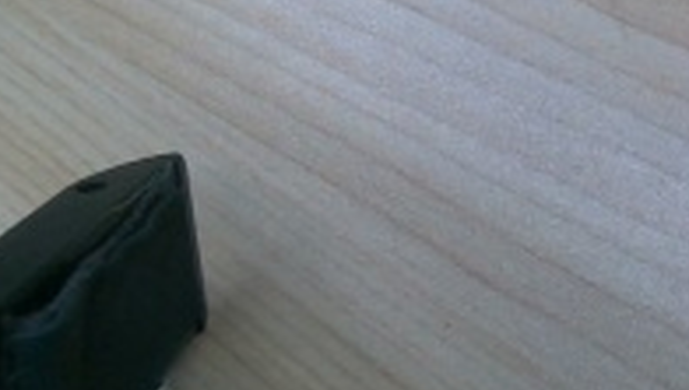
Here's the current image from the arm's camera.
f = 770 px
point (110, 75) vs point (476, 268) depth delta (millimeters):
21
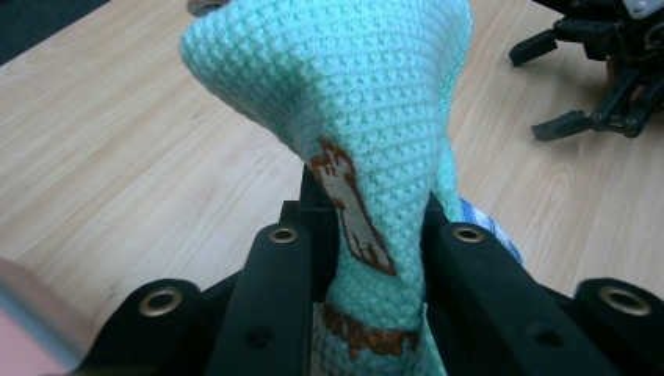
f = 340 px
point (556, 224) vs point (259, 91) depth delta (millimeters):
200
